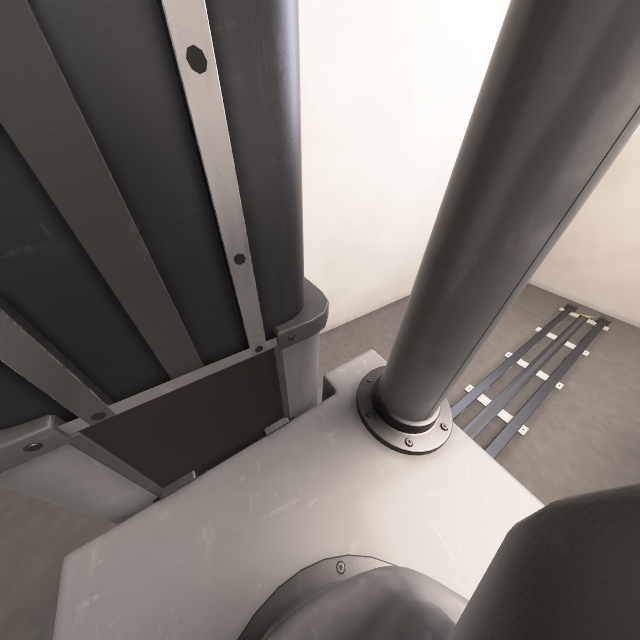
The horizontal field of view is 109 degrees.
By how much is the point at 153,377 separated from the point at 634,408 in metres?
2.13

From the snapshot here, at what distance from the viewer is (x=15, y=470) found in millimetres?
101

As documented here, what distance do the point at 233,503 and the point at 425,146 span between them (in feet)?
5.18

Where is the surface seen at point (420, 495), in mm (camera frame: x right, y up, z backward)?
(75, -131, -170)

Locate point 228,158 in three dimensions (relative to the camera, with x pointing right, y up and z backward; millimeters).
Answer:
(-32, 57, -80)

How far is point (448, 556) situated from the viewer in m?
0.15

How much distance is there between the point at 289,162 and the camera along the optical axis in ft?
0.33

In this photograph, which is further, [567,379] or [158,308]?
[567,379]

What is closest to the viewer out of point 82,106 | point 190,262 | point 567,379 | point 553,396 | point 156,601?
point 82,106

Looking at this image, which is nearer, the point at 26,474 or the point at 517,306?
the point at 26,474

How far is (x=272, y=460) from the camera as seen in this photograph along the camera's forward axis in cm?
18.5

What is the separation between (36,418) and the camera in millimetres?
98

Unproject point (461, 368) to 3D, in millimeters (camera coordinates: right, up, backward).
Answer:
(92, -31, -147)

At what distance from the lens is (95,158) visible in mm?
65

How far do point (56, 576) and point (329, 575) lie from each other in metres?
1.22

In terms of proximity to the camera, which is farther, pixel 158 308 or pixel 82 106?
pixel 158 308

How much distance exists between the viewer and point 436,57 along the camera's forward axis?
3.141 ft

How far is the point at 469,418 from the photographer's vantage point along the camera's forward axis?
1154mm

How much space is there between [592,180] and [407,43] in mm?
1296

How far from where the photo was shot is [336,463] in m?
0.18

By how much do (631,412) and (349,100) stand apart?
6.735 feet

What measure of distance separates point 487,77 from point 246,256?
0.373ft

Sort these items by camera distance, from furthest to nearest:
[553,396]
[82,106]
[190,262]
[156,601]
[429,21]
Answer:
[553,396], [429,21], [156,601], [190,262], [82,106]
